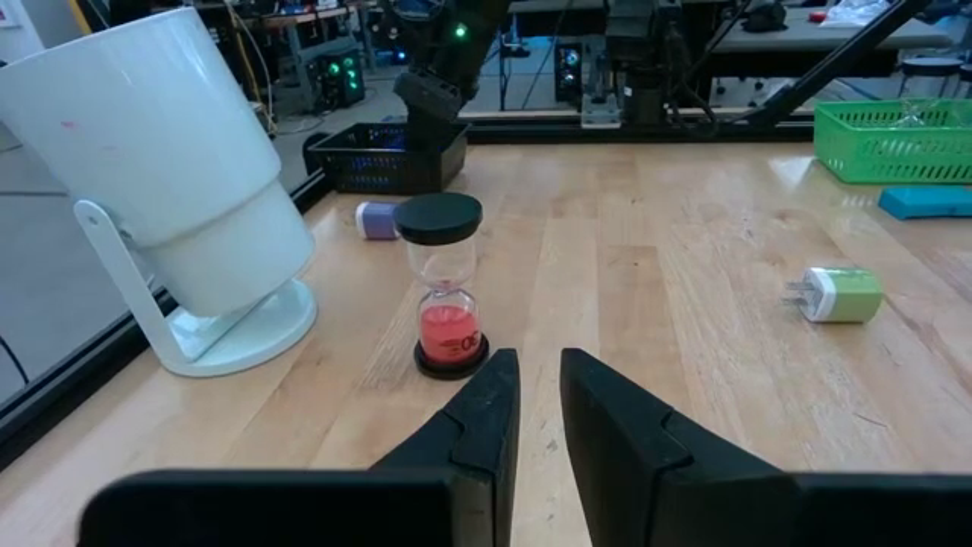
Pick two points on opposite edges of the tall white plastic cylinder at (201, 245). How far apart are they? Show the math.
Real span ~ 18.3 cm
Opposite edges: (83, 39), (267, 359)
Span in the image = sqrt((267 - 83)**2 + (359 - 39)**2) = 369 px
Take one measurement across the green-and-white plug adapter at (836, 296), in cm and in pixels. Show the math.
Real span ~ 3.3 cm
Opposite edges: (836, 268), (836, 322)
Span in the image = 322 - 268 = 54 px
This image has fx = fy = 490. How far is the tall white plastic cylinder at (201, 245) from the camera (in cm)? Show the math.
Distance = focal length * real span / span in the image = 490 * 18.3 / 369 = 24.3 cm
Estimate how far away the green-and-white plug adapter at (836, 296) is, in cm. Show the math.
Distance = focal length * real span / span in the image = 490 * 3.3 / 54 = 29.9 cm
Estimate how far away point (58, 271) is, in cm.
204.6
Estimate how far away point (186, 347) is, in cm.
29.8
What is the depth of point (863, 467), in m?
0.217
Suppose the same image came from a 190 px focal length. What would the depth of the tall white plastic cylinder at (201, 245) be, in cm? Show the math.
Distance = focal length * real span / span in the image = 190 * 18.3 / 369 = 9.4 cm
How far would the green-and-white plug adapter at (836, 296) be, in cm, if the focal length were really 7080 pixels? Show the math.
Distance = focal length * real span / span in the image = 7080 * 3.3 / 54 = 432.7 cm
